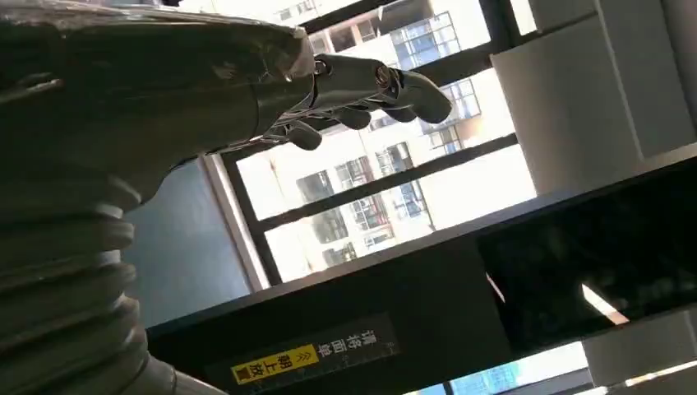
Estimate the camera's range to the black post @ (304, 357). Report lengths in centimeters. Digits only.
36.9
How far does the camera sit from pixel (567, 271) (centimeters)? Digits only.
34.0
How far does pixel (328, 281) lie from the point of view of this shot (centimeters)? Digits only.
35.5
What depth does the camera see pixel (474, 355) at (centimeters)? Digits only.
35.7
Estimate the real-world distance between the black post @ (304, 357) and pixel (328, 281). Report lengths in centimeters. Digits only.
8.8
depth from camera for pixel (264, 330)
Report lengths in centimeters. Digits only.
36.7
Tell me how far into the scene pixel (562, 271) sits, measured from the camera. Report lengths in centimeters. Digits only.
34.0
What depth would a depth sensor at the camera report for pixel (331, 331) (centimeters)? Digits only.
36.3
